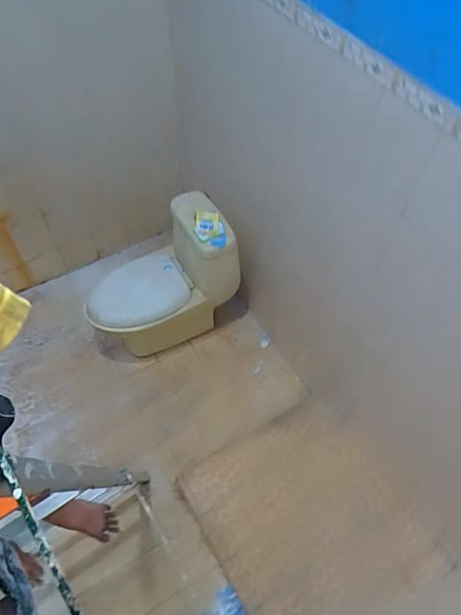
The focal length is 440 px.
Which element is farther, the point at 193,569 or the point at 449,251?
the point at 193,569

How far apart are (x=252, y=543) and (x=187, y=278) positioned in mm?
1209

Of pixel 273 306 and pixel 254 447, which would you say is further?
pixel 273 306

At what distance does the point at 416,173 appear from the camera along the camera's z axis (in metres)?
1.39

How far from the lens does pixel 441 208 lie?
1405 millimetres

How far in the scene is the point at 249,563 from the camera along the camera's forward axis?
178.1cm

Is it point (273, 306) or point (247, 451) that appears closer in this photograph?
point (247, 451)

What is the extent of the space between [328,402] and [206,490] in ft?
2.25

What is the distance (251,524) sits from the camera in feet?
6.06

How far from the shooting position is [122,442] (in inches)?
84.91

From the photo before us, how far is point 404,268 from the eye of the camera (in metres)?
1.73

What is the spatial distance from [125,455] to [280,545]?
847 millimetres

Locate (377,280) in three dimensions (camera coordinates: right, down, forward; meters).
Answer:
(0.626, -0.109, 1.905)

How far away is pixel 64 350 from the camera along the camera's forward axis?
2304 mm

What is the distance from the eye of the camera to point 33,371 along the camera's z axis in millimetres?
2241

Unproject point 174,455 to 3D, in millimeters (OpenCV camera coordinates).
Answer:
(-279, 734, 2128)

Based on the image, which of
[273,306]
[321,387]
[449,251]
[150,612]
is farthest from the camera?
[273,306]

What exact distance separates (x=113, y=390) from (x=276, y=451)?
90.5 cm

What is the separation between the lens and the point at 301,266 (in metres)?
2.14

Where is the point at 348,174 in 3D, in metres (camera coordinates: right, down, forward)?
(0.435, -0.487, 1.676)

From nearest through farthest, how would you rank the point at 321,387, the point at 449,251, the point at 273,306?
the point at 449,251 < the point at 321,387 < the point at 273,306

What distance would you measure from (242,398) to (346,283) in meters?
0.79

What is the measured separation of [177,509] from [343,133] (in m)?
1.69
